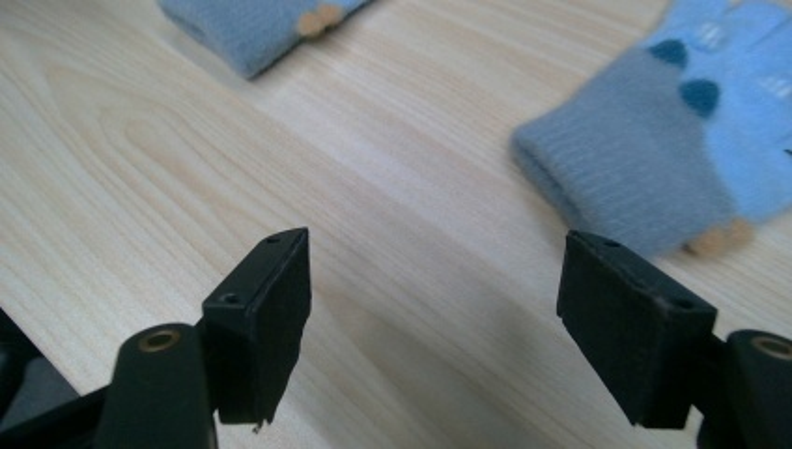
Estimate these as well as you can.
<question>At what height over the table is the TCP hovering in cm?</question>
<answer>1.8 centimetres</answer>
